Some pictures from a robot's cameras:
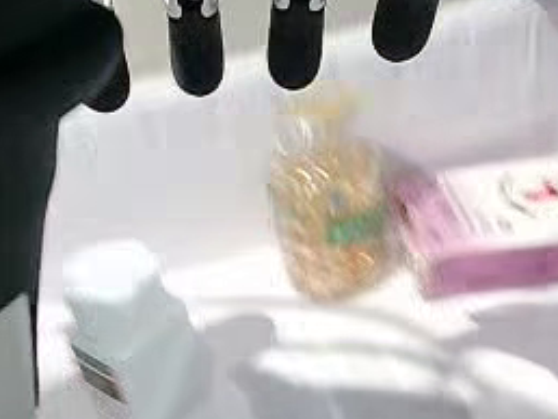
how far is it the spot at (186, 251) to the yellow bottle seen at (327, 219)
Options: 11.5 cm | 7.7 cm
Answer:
7.7 cm
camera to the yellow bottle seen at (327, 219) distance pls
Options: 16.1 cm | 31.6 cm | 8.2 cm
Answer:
31.6 cm
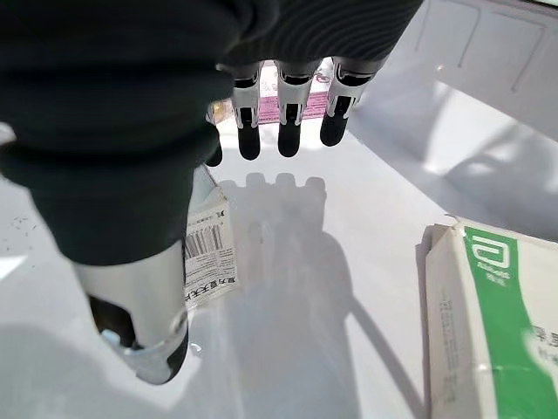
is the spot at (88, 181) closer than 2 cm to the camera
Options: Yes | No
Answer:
No
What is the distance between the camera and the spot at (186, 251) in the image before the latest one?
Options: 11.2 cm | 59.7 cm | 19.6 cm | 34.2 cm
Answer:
34.2 cm
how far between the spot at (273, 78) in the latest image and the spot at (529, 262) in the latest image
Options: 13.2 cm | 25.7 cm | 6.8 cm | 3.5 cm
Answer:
25.7 cm
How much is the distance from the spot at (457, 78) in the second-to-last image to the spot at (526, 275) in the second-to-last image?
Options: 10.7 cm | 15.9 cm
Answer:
10.7 cm
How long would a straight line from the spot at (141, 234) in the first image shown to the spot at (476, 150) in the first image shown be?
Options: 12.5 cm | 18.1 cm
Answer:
18.1 cm
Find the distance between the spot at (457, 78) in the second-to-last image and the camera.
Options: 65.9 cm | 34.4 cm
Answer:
34.4 cm
